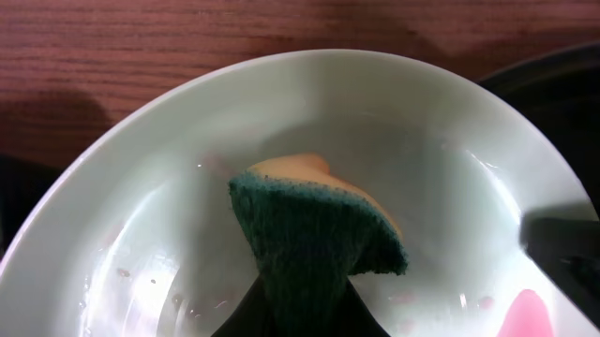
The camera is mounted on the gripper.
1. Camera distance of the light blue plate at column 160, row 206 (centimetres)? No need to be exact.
about 12 cm
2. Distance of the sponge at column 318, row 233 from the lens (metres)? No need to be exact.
about 0.06 m
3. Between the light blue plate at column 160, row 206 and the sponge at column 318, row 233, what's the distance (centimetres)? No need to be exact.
about 8 cm
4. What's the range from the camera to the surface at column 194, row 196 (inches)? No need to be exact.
about 5 in
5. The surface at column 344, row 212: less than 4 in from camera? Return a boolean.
true
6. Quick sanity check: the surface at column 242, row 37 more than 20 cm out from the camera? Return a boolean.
false
